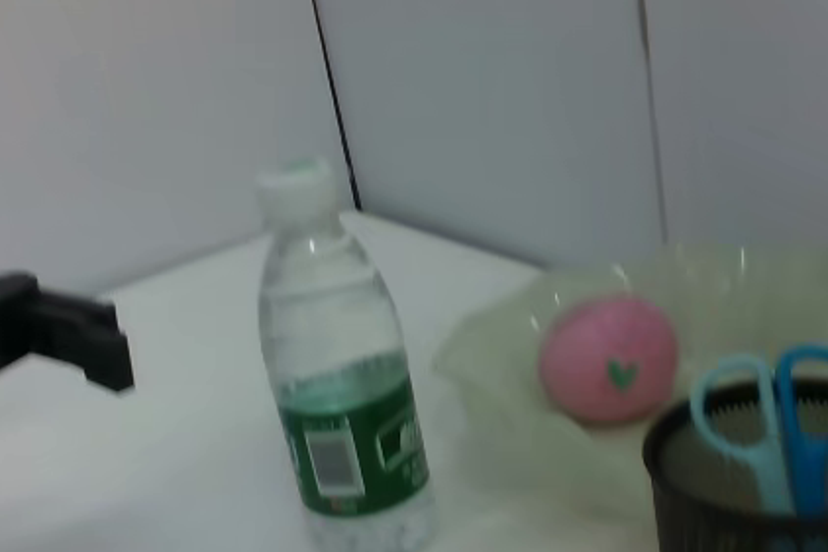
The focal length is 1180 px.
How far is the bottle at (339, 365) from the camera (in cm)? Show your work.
True size ≈ 5.8 cm
Edge pixels: (270, 380), (404, 353)
Size in pixels = sqrt((404 - 270)^2 + (380 - 353)^2) = 137 px
Depth = focal length * true size / size in pixels = 1180 * 5.8 / 137 = 50.0 cm
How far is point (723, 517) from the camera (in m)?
0.34
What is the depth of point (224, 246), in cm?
101.0
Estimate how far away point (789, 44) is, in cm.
56.5
